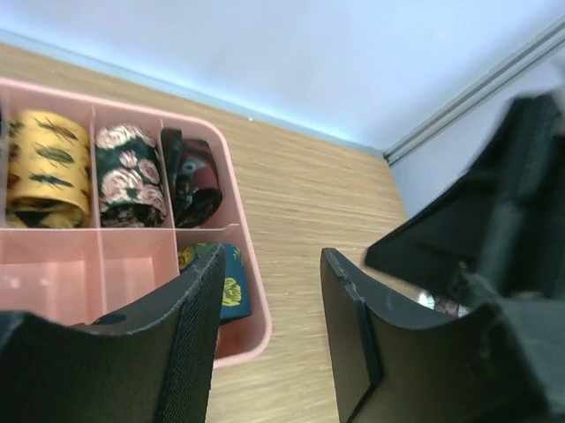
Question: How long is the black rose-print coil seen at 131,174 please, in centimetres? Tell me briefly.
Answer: I'd guess 8.9cm.

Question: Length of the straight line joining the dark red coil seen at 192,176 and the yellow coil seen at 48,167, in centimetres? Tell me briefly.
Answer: Approximately 10.9cm.

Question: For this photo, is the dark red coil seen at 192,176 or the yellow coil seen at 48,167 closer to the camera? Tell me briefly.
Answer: Pretty sure it's the yellow coil.

